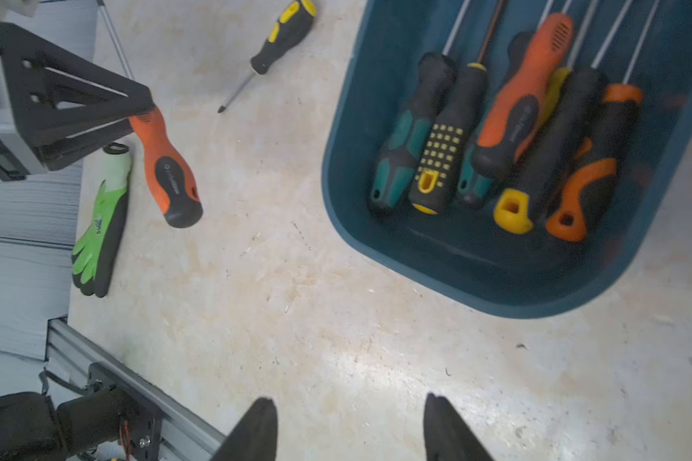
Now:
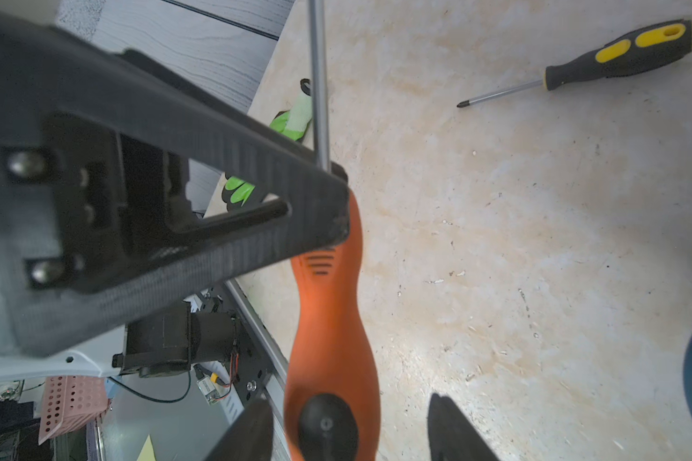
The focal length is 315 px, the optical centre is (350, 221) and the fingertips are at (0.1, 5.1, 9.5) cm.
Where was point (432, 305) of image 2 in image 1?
[250, 270]
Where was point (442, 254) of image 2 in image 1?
[244, 227]
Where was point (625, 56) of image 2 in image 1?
[281, 32]
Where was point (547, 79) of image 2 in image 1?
[254, 67]
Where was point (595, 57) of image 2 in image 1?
[268, 40]
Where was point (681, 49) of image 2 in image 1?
[306, 16]
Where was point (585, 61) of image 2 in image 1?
[267, 45]
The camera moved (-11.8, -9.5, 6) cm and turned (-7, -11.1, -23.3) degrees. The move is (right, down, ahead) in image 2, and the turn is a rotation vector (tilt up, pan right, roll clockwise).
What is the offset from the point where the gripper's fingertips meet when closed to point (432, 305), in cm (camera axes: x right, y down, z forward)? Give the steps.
Match in image 1: (250, 270)
Lens distortion: small
Corrected for the turn = (250, 270) rotated by (7, 11.1, 23.3) degrees = (310, 201)
Disparity in x = 310 − 432 = -122 px
Pixels from centre = 310 − 350 = -40 px
Depth = (focal length × move right − pixels from centre × move ahead) ÷ disparity = (315 × (-11.8) − (-40) × 6) ÷ (-122) = (-3717 − (-240)) ÷ (-122) = -3477 ÷ (-122) = 28.5 cm
Right of the camera ≈ 7.4 cm
Down from the camera ≈ 7.1 cm
From the fingertips = (right, down, depth) − fingertips = (7.4, 7.1, 28.5) − (0.1, 5.1, 9.5) = (7.3, 2.0, 19.0) cm
Is that point where the fingertips would close? no
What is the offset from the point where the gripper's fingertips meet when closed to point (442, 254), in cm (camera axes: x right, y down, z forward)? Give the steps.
Match in image 1: (244, 227)
Lens distortion: small
Corrected for the turn = (244, 227) rotated by (7, 11.1, 23.3) degrees = (320, 161)
Disparity in x = 320 − 442 = -122 px
Pixels from centre = 320 − 350 = -30 px
Depth = (focal length × move right − pixels from centre × move ahead) ÷ disparity = (315 × (-11.8) − (-30) × 6) ÷ (-122) = (-3717 − (-180)) ÷ (-122) = -3537 ÷ (-122) = 29.0 cm
Right of the camera = (x − centre x) × depth ÷ focal length = (442 − 350) × 29.0 ÷ 315 = 8.5 cm
Down from the camera = (y − centre y) × depth ÷ focal length = (254 − 221) × 29.0 ÷ 315 = 3.0 cm
From the fingertips = (right, down, depth) − fingertips = (8.5, 3.0, 29.0) − (0.1, 5.1, 9.5) = (8.4, -2.1, 19.5) cm
Is that point where the fingertips would close? no
